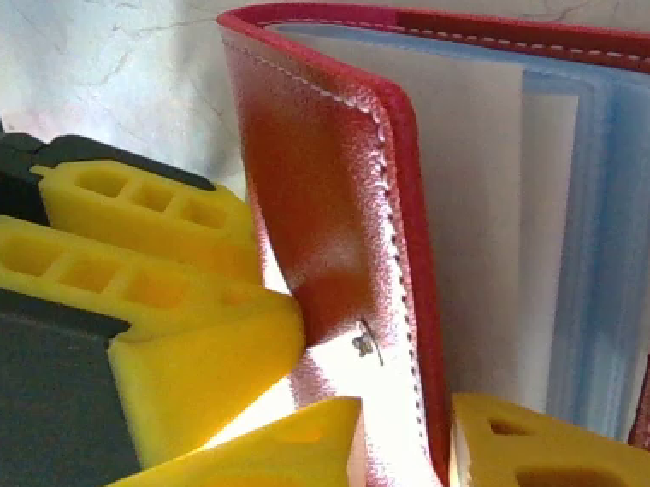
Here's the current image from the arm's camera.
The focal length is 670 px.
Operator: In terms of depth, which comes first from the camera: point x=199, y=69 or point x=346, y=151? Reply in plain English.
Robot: It looks like point x=346, y=151 is nearer.
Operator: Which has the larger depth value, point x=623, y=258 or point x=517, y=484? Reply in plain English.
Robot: The more distant is point x=623, y=258.
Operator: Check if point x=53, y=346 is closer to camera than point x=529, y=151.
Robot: no
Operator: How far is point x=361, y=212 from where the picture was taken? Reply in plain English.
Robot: 9.8 cm.
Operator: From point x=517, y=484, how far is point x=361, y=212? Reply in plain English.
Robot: About 4.4 cm, straight-line.
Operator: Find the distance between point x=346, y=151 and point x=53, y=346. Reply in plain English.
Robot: Around 6.0 cm, point to point.
